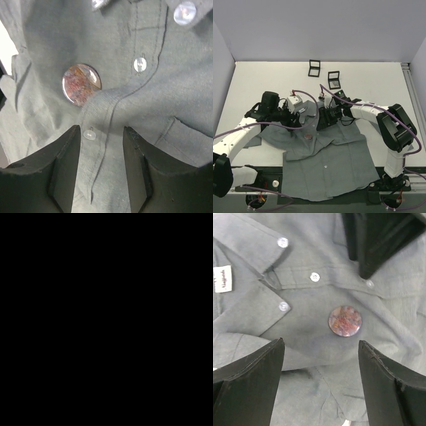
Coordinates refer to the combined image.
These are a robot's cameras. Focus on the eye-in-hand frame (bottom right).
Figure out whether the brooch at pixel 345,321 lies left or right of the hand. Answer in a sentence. The brooch at pixel 345,321 is positioned to the gripper's right.
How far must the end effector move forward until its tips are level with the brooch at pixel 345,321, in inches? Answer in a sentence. To be level with the brooch at pixel 345,321, the gripper must still advance 2.9 in.
